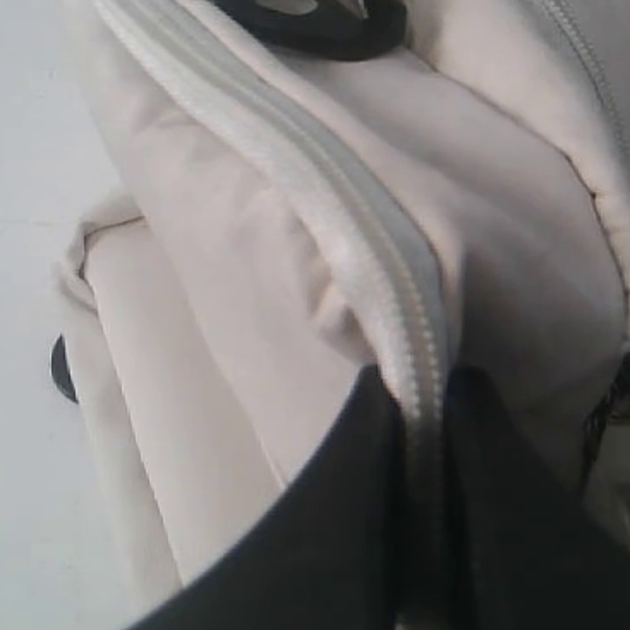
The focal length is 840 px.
In a 1x2 grid whose cells are indexed by decreasing x, which cell contains the bag at pixel (543, 86), column 1 or column 0? Answer: column 0
With x increasing rightward, is the step dx from the bag at pixel (543, 86) to the image centre positive? Answer: no
